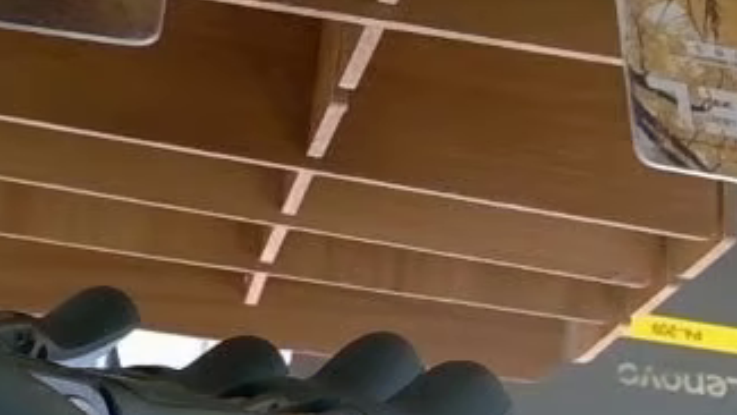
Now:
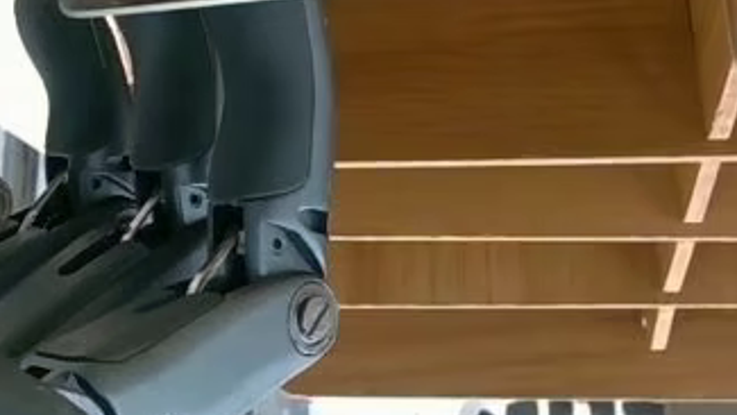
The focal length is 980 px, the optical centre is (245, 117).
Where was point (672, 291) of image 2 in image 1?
[266, 262]
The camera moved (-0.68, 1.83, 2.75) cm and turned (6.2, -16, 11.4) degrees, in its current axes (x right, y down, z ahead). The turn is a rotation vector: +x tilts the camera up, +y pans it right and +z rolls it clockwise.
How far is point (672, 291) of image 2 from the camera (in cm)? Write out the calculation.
Match in image 1: (266, 262)
Lens distortion: small
Corrected for the turn = (266, 262) rotated by (-6.2, 16, -11.4) degrees = (593, 347)
Shift in x = 593 - 672 = -79 px
Pixels from centre = 593 - 245 = 348 px
Depth = (focal length * move right - pixels from centre * move ahead) / shift = (980 * (-0.68) - 348 * 2.75) / (-79) = (-666.4 - 957) / (-79) = -1623.4 / (-79) = 20.5 cm
